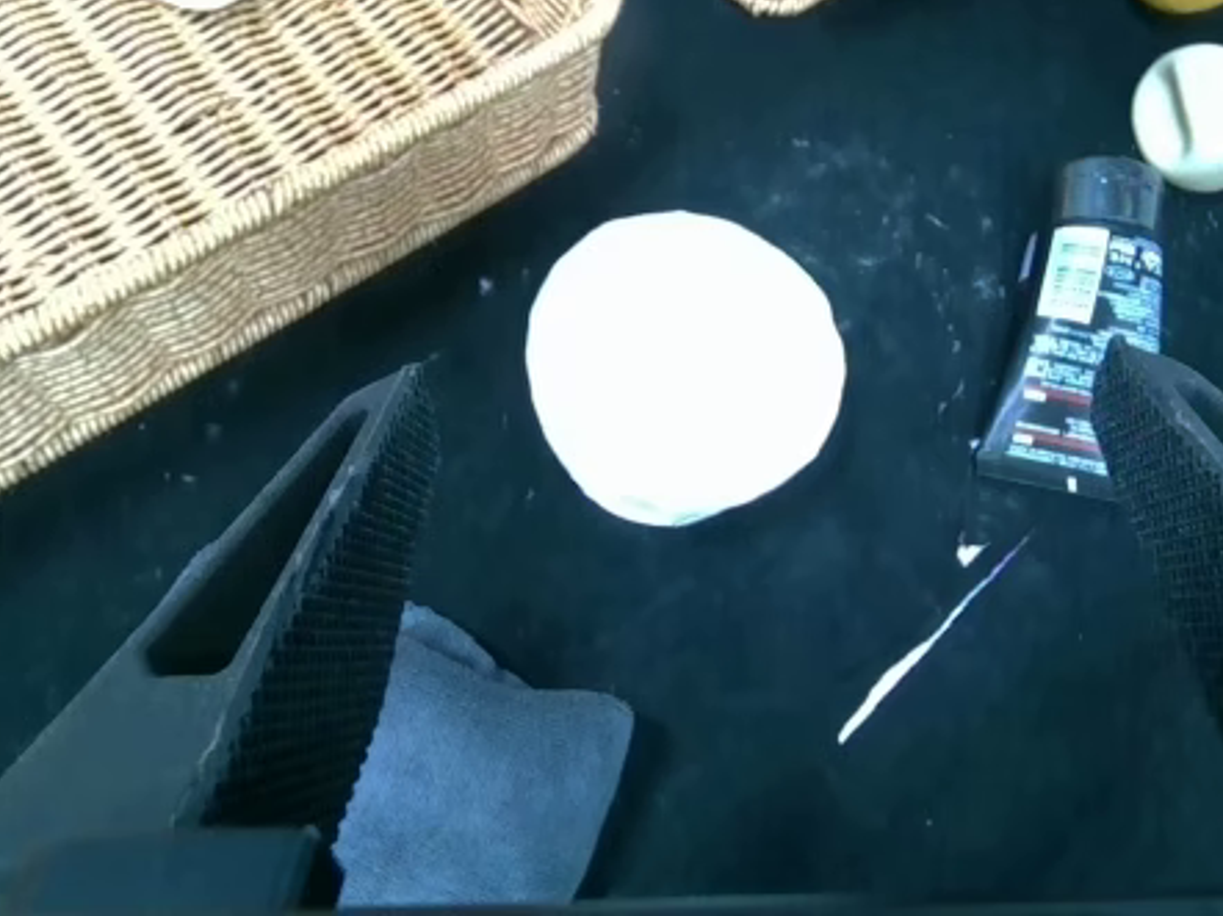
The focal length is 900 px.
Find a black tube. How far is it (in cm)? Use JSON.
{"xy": [1091, 280], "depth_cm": 33.4}
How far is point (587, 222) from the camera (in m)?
0.341
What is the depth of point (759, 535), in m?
0.312
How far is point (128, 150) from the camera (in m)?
0.307
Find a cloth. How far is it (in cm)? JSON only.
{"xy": [482, 792], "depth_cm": 22.9}
